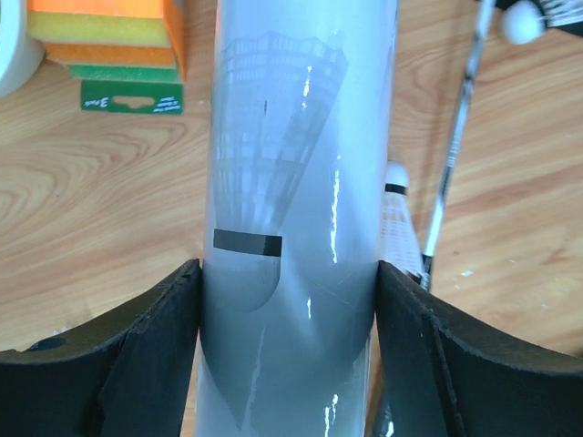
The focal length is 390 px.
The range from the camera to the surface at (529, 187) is 30.2 centimeters.
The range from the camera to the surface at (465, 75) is 26.1 centimeters.
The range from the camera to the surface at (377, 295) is 13.6 centimeters.
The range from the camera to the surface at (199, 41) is 26.5 centimeters.
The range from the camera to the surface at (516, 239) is 31.2 centimeters.
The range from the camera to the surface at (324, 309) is 11.5 centimeters.
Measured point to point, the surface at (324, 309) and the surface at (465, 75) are 21.7 centimeters apart.
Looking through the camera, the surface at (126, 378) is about 7.5 centimeters away.
